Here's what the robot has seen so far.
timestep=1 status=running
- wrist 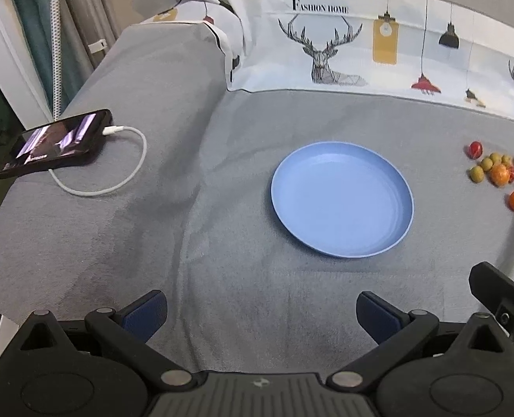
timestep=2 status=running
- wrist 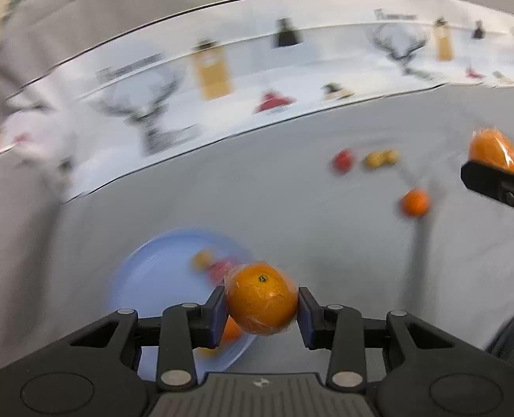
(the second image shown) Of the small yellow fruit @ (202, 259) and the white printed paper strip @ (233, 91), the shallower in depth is the small yellow fruit.
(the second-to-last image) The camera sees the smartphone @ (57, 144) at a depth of 0.254 m.
